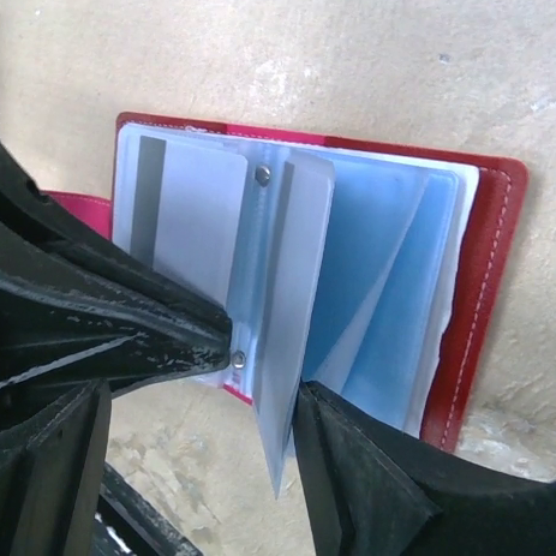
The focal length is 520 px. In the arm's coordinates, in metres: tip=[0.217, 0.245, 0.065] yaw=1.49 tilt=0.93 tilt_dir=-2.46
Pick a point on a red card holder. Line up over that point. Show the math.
Red card holder: at (496, 208)
Where the gripper would land: (261, 377)
Gap right in the picture ≈ 0.061 m
Gap up in the picture ≈ 0.054 m
Picture right, in the arm's axes = (cos(yaw), sin(yaw)) = (cos(1.49), sin(1.49)) = (0.081, 0.997)
Picture up, in the arm's axes = (-sin(yaw), cos(yaw)) = (-0.997, 0.081)
Move = gap right * picture right + gap up * picture up = 0.061 * (0.081, 0.997) + 0.054 * (-0.997, 0.081) = (-0.049, 0.065) m
Goal = tip + move = (0.217, 0.245) + (-0.049, 0.065) = (0.168, 0.310) m
Distance to move = sqrt((-0.049)^2 + 0.065^2) = 0.081 m
Lined up before moving (within 0.02 m)? 0.081 >= 0.02, so no
